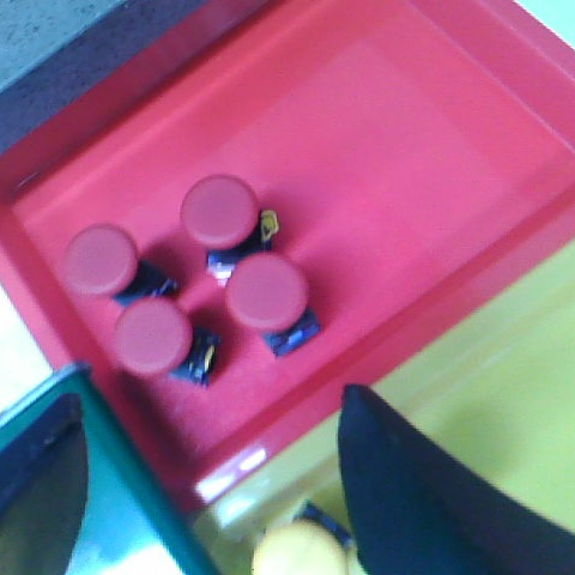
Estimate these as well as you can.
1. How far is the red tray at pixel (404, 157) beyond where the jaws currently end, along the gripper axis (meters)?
0.246 meters.
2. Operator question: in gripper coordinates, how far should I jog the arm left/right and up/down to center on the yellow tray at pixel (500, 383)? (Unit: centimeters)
14.4 centimeters right, 8.8 centimeters down.
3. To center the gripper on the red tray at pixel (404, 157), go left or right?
Right.
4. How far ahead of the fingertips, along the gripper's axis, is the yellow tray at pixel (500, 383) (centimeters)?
16.7 centimeters.
